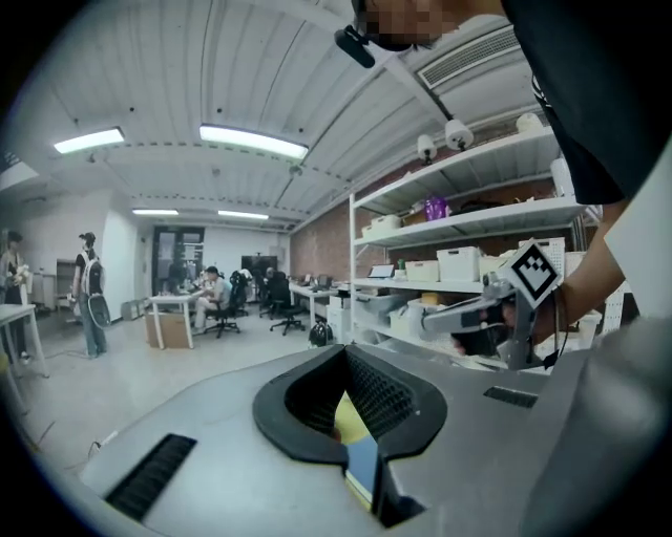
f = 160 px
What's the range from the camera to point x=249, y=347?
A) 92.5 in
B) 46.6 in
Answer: A
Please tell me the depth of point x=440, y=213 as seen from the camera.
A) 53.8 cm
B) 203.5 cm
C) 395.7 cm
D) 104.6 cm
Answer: D
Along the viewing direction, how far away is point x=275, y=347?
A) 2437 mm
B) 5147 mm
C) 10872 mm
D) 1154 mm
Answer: A
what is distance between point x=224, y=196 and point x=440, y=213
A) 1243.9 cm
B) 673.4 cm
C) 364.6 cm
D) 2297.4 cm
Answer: C
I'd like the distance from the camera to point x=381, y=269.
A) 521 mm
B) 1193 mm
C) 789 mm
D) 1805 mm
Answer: D
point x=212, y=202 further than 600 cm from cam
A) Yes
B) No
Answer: B
